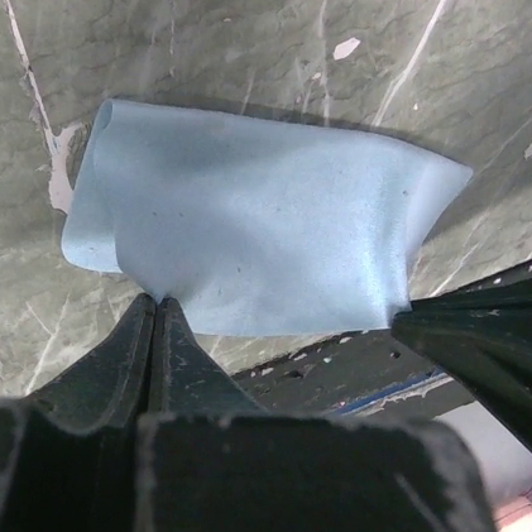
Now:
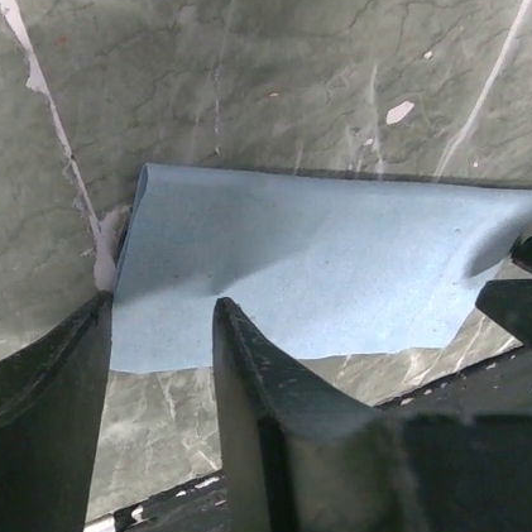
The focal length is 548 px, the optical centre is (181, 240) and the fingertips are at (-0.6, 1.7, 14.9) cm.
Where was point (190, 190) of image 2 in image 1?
[151, 126]
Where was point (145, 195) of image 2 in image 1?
[108, 127]
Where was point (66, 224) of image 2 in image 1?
[22, 137]
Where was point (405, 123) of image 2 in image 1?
[351, 59]
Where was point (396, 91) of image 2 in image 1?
[343, 26]
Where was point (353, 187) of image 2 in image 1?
[303, 132]
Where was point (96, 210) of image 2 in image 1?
[52, 124]
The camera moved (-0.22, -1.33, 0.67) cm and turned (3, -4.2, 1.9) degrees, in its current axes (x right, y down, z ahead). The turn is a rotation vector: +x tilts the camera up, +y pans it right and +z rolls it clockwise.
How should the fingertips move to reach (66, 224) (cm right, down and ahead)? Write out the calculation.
Same point in image 1: (22, 137)
Lens distortion: small
Without the rotation = (22, 137) rotated by (-3, 4.2, -1.9) degrees = (63, 173)
Shift in y = 173 - 224 = -51 px
Pixels from centre = 173 - 240 = -67 px
Depth = (focal length * move down - pixels from centre * move ahead) / shift = (548 * (-1.33) - (-67) * 0.67) / (-51) = (-728.84 - (-44.89)) / (-51) = -683.95 / (-51) = 13.4 cm
Right of the camera = (x - centre x) * depth / focal length = (66 - 181) * 13.4 / 548 = -2.8 cm
Down from the camera = (y - centre y) * depth / focal length = (224 - 240) * 13.4 / 548 = -0.4 cm
Offset = (right, down, depth) - fingertips = (-2.8, -0.4, 13.4) - (-0.6, 1.7, 14.9) = (-2.2, -2.1, -1.5) cm
Would closing now pinch that exact spot? no
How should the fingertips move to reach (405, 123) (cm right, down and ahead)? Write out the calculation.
Same point in image 1: (351, 59)
Lens distortion: small
Without the rotation = (351, 59) rotated by (-3, 4.2, -1.9) degrees = (387, 80)
Shift in y = 80 - 123 = -43 px
Pixels from centre = 80 - 240 = -160 px
Depth = (focal length * move down - pixels from centre * move ahead) / shift = (548 * (-1.33) - (-160) * 0.67) / (-43) = (-728.84 - (-107.2)) / (-43) = -621.64 / (-43) = 14.5 cm
Right of the camera = (x - centre x) * depth / focal length = (405 - 181) * 14.5 / 548 = 5.9 cm
Down from the camera = (y - centre y) * depth / focal length = (123 - 240) * 14.5 / 548 = -3.1 cm
Offset = (right, down, depth) - fingertips = (5.9, -3.1, 14.5) - (-0.6, 1.7, 14.9) = (6.5, -4.8, -0.4) cm
Would closing now pinch that exact spot? no
